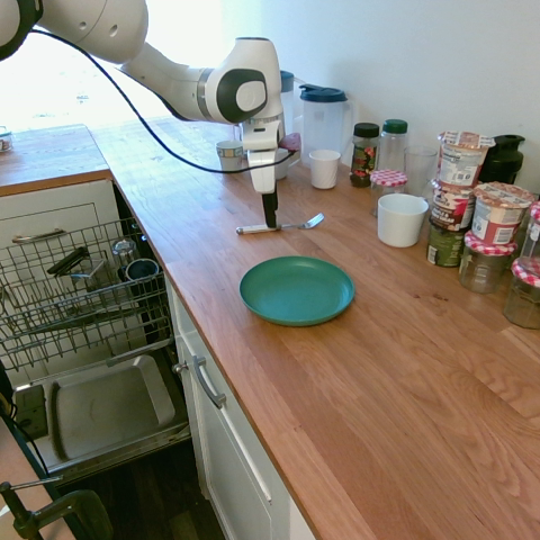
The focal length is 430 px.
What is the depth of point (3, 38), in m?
0.403
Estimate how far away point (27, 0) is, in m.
0.414
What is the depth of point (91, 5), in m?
0.492
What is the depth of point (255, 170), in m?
0.784
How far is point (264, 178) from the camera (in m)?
0.789
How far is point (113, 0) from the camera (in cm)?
50.4
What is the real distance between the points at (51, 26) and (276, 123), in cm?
39.4
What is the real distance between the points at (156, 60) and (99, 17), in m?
0.203
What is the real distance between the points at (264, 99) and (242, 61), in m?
0.069
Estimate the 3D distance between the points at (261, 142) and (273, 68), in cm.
12.9
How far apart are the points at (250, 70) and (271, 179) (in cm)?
18.4
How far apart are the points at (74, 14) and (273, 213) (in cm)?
47.7
